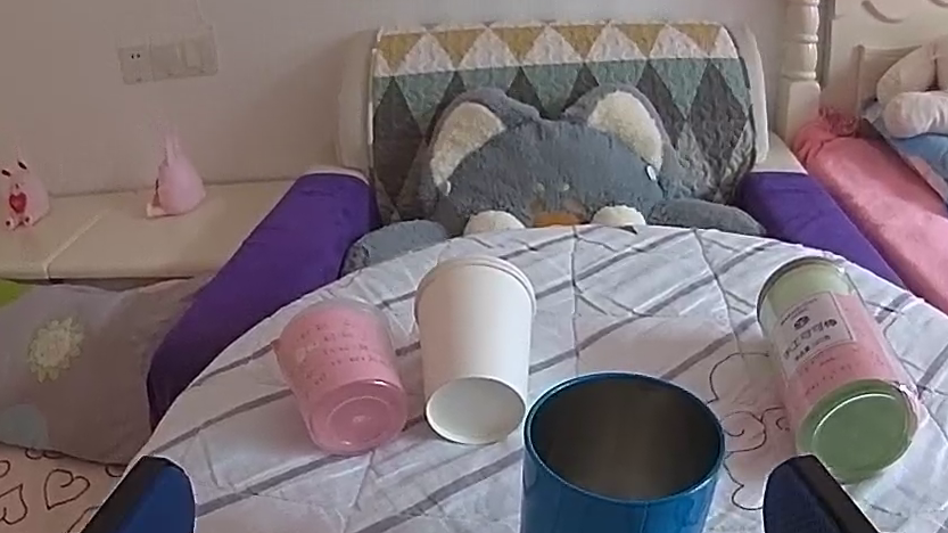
Prompt: Working rightmost-first in the camera view, which should be grasped before the other, the pink cup at <334, 352> or the plush cat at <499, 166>?
Response: the plush cat

Prompt: If the image were rotated 90 degrees clockwise, would the plush cat be below or above the pink cup at <334, 352>?
Response: below

Prompt: If pixel size alone were used to judge real size, would that method overestimate or underestimate the plush cat relative to the white paper cup at <474, 305>?
Response: underestimate

Prompt: When painting this scene from back to front, would the white paper cup at <474, 305> be painted before the plush cat?
Response: no

Prompt: To make the pink cup at <334, 352> as far from the camera as the blue cup at <625, 454>, which way would the pink cup at <334, 352> need to move, toward the camera or away from the camera?
Response: toward the camera

Prompt: When swapping the white paper cup at <474, 305> and the blue cup at <625, 454>, which object travels toward the left of the frame: the white paper cup at <474, 305> or the blue cup at <625, 454>?
Response: the blue cup

